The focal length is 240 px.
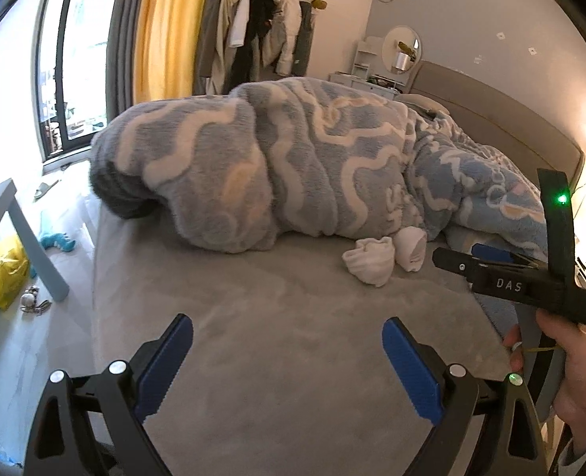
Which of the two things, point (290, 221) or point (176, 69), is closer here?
point (290, 221)

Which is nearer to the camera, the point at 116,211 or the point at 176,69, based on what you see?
the point at 116,211

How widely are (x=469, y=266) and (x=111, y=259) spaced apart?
35.6 centimetres

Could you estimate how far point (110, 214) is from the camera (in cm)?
29.7

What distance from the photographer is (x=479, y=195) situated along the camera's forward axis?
29.3 centimetres

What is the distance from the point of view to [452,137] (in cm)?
125.8

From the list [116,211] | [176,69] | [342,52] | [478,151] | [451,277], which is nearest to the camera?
[116,211]

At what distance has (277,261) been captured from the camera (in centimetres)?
27.8

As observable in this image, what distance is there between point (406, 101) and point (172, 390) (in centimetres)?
181.4

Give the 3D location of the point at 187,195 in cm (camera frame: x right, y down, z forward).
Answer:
(-8.2, -3.4, 17.5)

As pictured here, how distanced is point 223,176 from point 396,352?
0.172 meters

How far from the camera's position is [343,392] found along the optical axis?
6.36 inches

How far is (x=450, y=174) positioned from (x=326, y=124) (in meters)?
0.209

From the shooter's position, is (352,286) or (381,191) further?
(381,191)

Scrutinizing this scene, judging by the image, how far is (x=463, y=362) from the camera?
194 millimetres

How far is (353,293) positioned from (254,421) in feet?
0.568

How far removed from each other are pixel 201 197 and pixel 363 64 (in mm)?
2550

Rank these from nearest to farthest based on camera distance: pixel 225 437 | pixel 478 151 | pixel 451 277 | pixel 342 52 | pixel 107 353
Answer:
pixel 225 437, pixel 107 353, pixel 451 277, pixel 478 151, pixel 342 52

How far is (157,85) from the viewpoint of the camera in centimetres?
116.3

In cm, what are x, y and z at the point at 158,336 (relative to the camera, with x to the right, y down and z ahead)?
(-11.2, 8.0, 16.9)

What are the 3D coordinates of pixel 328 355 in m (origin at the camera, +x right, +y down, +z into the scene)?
(0.031, 0.100, 0.190)

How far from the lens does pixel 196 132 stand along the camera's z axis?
0.565 feet

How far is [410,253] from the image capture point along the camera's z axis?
0.298 metres
